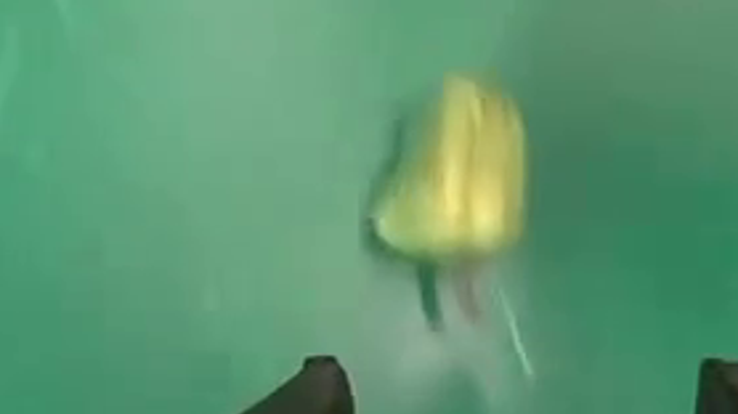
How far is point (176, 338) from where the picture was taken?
14.8 cm

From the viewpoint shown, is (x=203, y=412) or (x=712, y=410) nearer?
(x=712, y=410)

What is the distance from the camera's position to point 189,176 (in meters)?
0.155

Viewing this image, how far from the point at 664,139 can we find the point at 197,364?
102mm

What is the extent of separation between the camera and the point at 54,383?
0.470ft

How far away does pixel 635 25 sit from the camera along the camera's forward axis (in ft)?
0.586

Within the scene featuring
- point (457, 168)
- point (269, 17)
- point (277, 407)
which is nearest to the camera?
point (277, 407)

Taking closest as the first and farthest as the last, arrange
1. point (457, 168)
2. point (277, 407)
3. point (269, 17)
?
point (277, 407), point (457, 168), point (269, 17)

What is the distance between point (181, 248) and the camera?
0.499 feet

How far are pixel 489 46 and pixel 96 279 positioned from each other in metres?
0.086

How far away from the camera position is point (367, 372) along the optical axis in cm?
15.2

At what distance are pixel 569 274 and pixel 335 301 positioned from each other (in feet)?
0.147

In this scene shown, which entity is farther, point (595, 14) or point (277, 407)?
point (595, 14)

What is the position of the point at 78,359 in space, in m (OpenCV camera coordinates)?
(-0.047, 0.025, 0.145)

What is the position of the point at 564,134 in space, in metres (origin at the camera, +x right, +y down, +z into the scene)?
(0.039, -0.015, 0.170)

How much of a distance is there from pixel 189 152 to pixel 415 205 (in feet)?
0.141

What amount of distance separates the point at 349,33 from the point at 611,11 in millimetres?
56

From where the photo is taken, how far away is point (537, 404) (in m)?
0.154

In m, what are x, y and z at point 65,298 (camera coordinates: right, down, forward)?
(-0.050, 0.015, 0.147)

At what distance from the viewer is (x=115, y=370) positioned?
145 mm

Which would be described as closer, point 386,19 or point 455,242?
point 455,242

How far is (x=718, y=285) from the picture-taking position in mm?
165

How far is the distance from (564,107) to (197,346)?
0.084m
